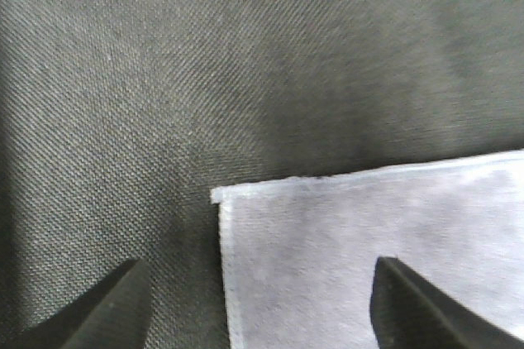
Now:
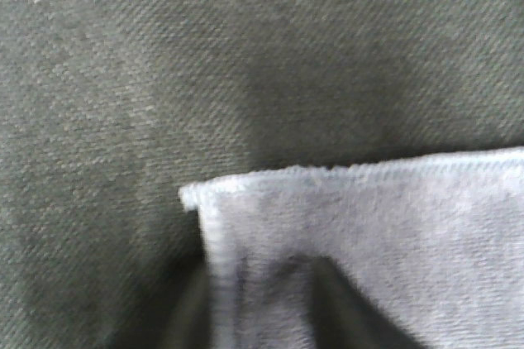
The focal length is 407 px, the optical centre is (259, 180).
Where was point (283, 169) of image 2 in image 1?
[284, 179]
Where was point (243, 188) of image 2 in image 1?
[255, 193]
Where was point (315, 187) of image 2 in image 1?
[308, 191]
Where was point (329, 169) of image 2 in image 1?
[317, 178]
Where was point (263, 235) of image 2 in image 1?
[271, 223]
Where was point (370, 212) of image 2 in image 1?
[348, 206]
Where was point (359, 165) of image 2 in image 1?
[339, 173]
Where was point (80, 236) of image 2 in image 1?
[139, 225]
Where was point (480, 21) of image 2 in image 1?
[422, 72]
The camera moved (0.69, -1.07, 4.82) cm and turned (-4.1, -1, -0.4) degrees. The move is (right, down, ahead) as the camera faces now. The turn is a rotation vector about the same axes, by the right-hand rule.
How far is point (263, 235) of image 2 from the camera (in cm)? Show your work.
Same point in image 1: (271, 223)
Lens distortion: small
With the camera's turn undone = (271, 223) rotated by (4.1, 1, 0.4) degrees = (278, 194)
Shift in y = 194 − 235 = -41 px
Pixels from centre = 194 − 180 = 14 px
Depth = (focal length × move down − pixels from centre × move ahead) / shift = (407 × (-1.07) − 14 × 4.82) / (-41) = (-435.49 − 67.48) / (-41) = -502.97 / (-41) = 12.3 cm
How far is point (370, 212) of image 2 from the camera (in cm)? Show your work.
Same point in image 1: (348, 206)
Lens distortion: small
With the camera's turn undone = (348, 206) rotated by (4.1, 1, 0.4) degrees = (355, 178)
Shift in y = 178 − 212 = -34 px
Pixels from centre = 178 − 180 = -2 px
Depth = (focal length × move down − pixels from centre × move ahead) / shift = (407 × (-1.07) − (-2) × 4.82) / (-34) = (-435.49 − (-9.64)) / (-34) = -425.85 / (-34) = 12.5 cm
